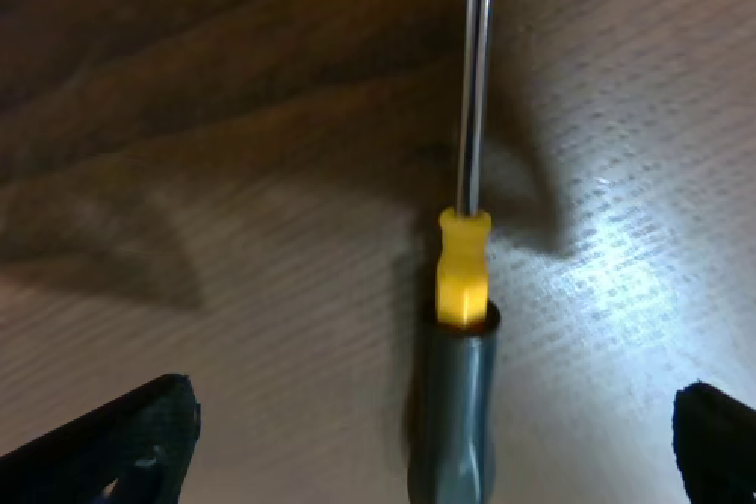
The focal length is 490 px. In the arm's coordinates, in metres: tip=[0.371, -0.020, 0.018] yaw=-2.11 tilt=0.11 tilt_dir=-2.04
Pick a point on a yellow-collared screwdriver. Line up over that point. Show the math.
Yellow-collared screwdriver: pixel (454, 463)
Where the gripper would land: (427, 360)
Gap right in the image ≈ 0.007 m
Gap up in the image ≈ -0.029 m
Image right, in the arm's axes = (cos(yaw), sin(yaw)) = (cos(-2.11), sin(-2.11)) = (-0.513, -0.858)
Image up, in the arm's axes = (-sin(yaw), cos(yaw)) = (0.858, -0.513)
Move = gap right × image right + gap up × image up = 0.007 × (-0.513, -0.858) + (-0.029) × (0.858, -0.513) = (-0.028, 0.009) m
Goal = tip + move = (0.371, -0.020) + (-0.028, 0.009) = (0.343, -0.011) m
Length of the move = √((-0.028)² + 0.009²) = 0.029 m
Lined up already (within 0.02 m)? 0.029 ≥ 0.02, so no
